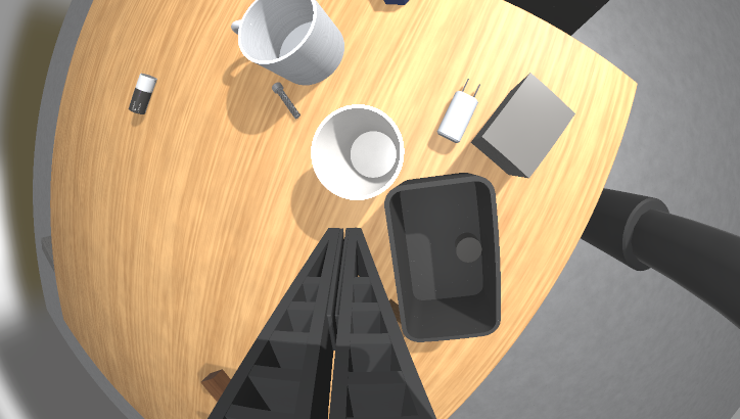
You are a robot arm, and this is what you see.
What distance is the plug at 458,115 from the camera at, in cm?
26.0
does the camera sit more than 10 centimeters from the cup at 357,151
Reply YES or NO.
YES.
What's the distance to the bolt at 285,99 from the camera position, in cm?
30.7
